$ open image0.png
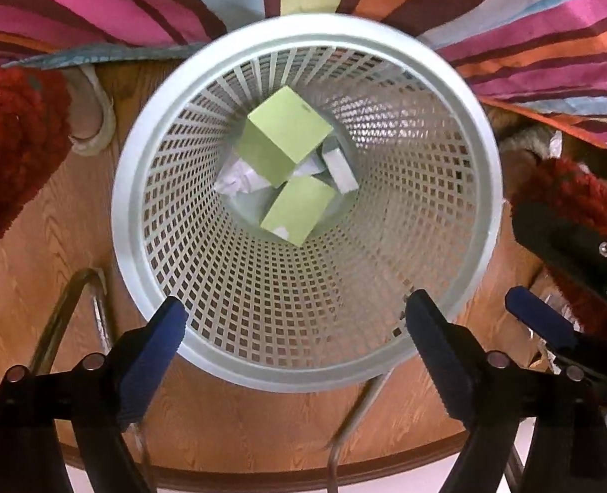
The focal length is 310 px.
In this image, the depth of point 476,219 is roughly 19.9 cm.
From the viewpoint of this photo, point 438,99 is 16.3 cm away.
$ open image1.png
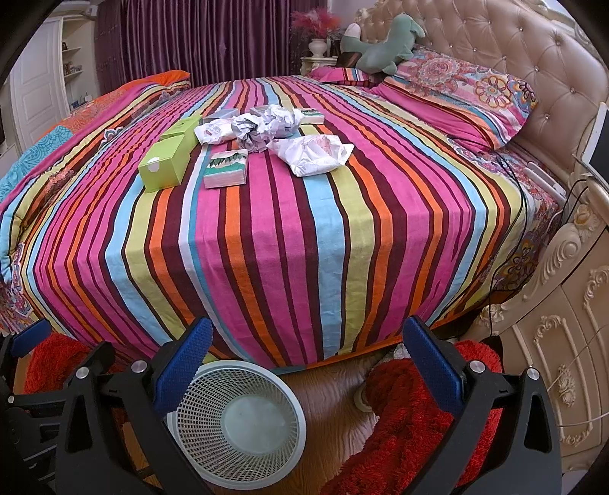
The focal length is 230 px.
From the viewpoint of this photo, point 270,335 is 33.4 cm away.
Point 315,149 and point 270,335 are 27.2 cm apart.
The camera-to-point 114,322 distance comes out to 26.1 cm.
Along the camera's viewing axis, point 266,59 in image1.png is 209.4 cm out.
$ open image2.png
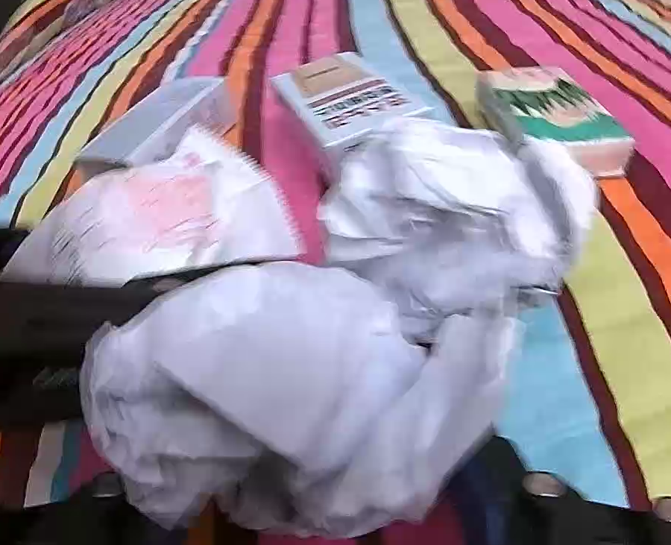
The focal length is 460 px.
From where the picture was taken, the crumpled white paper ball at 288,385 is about 7.3 cm away.
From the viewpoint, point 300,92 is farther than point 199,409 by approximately 13.8 cm.
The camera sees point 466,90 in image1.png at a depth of 47.0 cm.
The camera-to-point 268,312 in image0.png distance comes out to 27.7 cm.
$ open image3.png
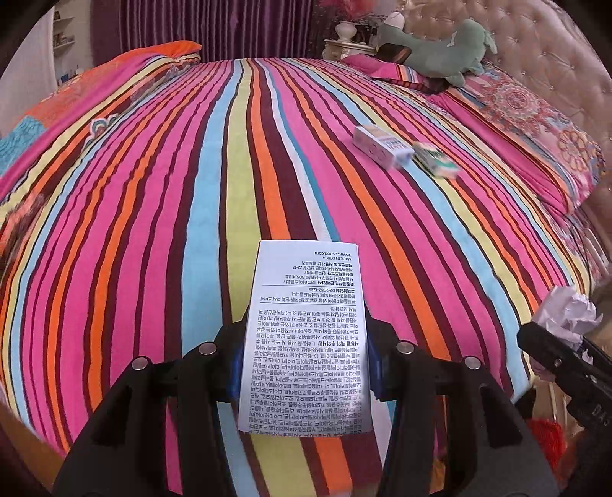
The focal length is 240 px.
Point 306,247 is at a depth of 10.5 cm.
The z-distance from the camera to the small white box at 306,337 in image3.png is 7.9 cm.
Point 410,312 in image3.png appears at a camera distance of 16.9 cm.
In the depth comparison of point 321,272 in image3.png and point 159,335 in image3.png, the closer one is point 321,272 in image3.png.
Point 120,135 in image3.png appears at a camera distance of 32.2 cm.
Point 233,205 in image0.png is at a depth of 37.2 cm.
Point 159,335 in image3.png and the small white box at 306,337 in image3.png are 12.5 cm apart.
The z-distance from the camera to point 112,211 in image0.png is 14.4 cm.
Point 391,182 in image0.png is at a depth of 29.9 cm.
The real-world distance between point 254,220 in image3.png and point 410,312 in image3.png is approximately 15.7 cm.
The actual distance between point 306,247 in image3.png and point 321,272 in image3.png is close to 1.5 cm.
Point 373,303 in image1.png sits 33.8 cm from the camera.
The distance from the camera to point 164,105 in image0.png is 12.7 cm.
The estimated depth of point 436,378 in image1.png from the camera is 7.1 cm.
